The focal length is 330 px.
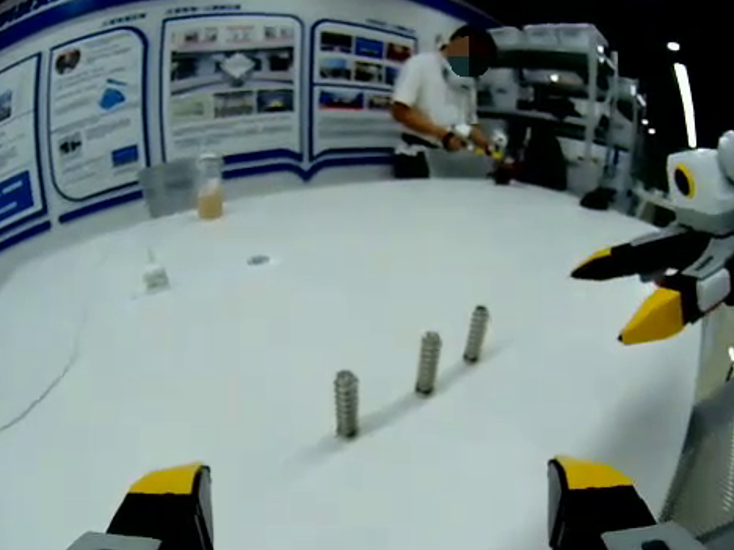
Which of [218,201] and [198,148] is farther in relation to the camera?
[198,148]

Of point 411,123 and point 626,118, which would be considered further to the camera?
point 626,118

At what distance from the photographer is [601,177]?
1.947 m

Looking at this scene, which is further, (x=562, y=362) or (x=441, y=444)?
(x=562, y=362)

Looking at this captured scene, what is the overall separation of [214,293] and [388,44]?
2.630 metres

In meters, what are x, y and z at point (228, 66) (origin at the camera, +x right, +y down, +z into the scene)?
(-0.876, -1.354, 1.684)

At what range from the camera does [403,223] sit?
2.416 feet

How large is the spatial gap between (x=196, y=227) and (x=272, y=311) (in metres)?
0.493

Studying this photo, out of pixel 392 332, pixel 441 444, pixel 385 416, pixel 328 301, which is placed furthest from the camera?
pixel 328 301

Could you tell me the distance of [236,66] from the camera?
171.1cm

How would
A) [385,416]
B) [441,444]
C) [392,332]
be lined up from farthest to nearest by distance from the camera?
[392,332] > [385,416] > [441,444]

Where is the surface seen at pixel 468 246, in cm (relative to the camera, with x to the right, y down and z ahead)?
(19.1, -5.6, 60.9)

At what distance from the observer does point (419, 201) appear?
98.0 cm

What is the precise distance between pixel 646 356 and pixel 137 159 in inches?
91.93

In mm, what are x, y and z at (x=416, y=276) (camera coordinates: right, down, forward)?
(71, 2, 478)

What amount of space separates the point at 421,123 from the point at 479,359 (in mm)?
1388

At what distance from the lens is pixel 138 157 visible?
1.597 metres

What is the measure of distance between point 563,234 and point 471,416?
2.306 ft

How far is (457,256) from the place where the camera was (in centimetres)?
56.2

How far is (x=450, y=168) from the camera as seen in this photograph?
155.1 centimetres

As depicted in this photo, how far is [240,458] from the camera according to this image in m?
0.198

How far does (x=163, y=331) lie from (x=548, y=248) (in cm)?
70.3

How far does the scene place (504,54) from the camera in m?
2.122
